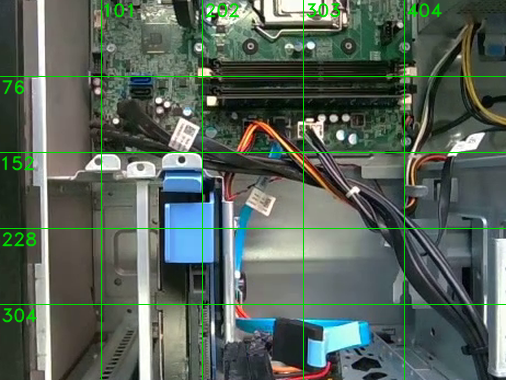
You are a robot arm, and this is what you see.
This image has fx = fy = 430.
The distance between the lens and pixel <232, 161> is 264 mm.
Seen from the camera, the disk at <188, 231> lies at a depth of 188 mm.
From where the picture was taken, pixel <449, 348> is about 304 mm away.
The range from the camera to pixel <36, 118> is 171 mm.
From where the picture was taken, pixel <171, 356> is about 193 mm away.
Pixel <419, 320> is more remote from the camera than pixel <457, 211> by 56 mm.
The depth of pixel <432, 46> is 355 mm.
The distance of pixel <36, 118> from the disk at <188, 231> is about 79 mm.
